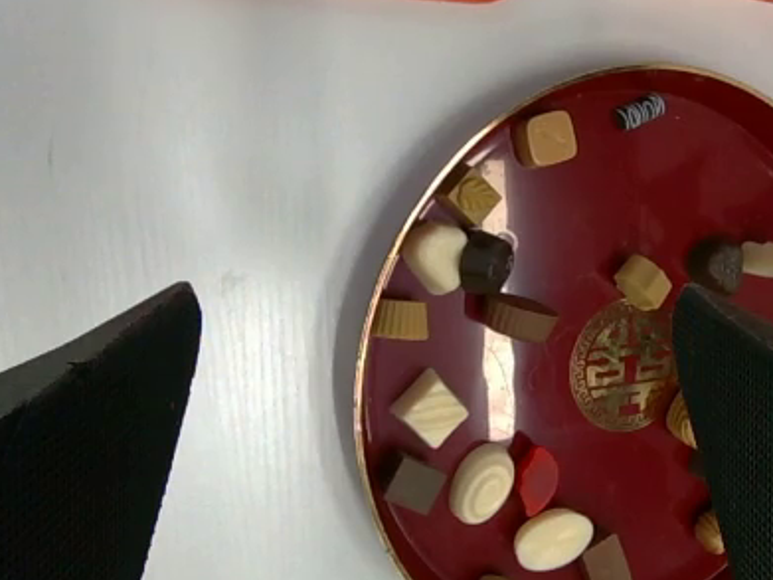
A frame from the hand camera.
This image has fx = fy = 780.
(1) Is the dark red plate at (724, 163) to the gripper's left or to its right?
Solution: Right, no doubt.
(2) Is the gold emblem at (623, 355) to the gripper's left or to its right?
Solution: Right, no doubt.
(3) Is the white chocolate at (483, 476) to the gripper's left or to its right?
Solution: Right, no doubt.
(4) Would a 6 cm advance of the TCP along its approach vector fall short of the gold emblem at (623, 355)?
Solution: Yes
(5) 10 cm forward along the gripper axis — would that still leave it short of the white chocolate at (483, 476)?
Solution: No
(6) Along the gripper's forward direction, how far do the fingertips have left to the dark red plate at (724, 163)? Roughly is fine.
Solution: It's 20 cm.
